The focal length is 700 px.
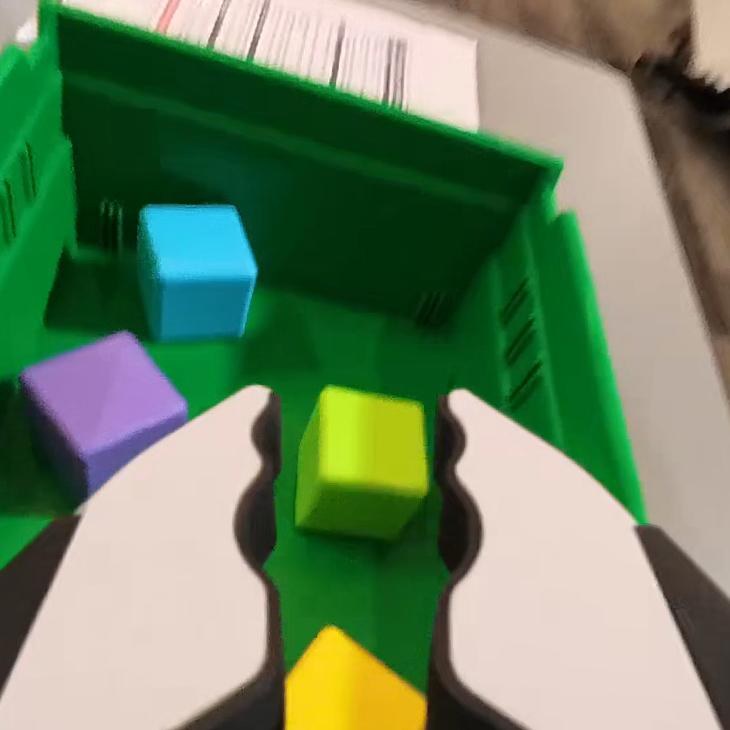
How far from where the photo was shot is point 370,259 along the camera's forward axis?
0.341 m

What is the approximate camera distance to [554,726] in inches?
2.56

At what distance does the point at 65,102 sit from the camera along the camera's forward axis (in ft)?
0.953

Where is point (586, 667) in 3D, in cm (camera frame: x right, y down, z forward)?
(2.4, 3.3, 7.2)

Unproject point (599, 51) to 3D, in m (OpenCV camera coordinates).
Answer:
(0.822, -1.068, 2.602)

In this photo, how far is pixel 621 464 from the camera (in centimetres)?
20.4

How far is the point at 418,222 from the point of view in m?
0.328

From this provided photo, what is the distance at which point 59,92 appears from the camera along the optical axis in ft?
0.934

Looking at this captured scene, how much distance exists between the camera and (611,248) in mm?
470

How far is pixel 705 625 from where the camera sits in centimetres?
7.7

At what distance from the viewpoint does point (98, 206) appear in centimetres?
32.1
